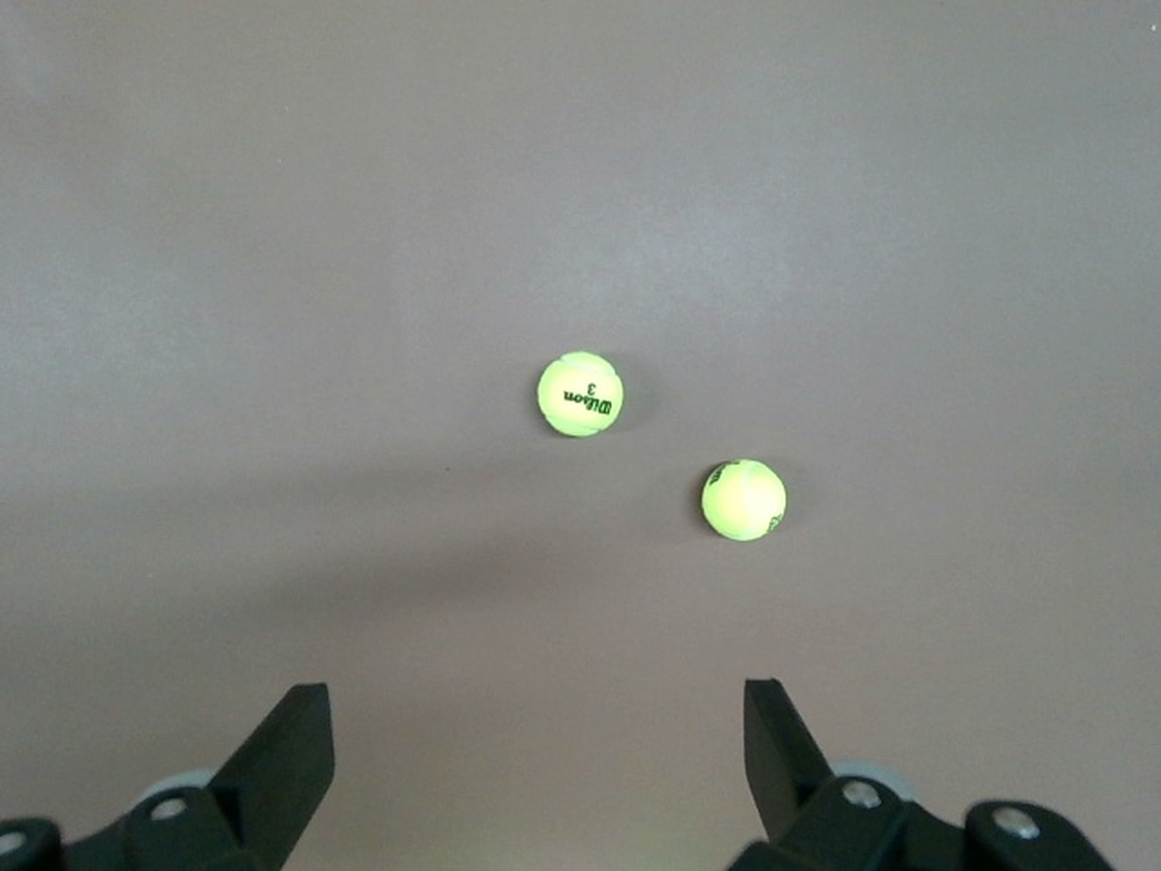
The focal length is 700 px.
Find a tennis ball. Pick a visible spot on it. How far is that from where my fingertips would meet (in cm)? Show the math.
Where the fingertips would meet: pixel (538, 694), depth ≈ 16.4 cm
Tennis ball: pixel (744, 494), depth ≈ 57.0 cm
Ahead = object depth − fingertip depth = 57.0 − 16.4 = 40.6 cm
Right of the fingertips ≈ 14.1 cm
Down from the fingertips ≈ -1.4 cm
Distance = √(ahead² + right² + down²) = √(40.6² + 14.1² + (-1.4)²) = 43.0 cm
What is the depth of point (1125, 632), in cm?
65.3
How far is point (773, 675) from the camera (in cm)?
65.1
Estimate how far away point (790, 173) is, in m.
0.591
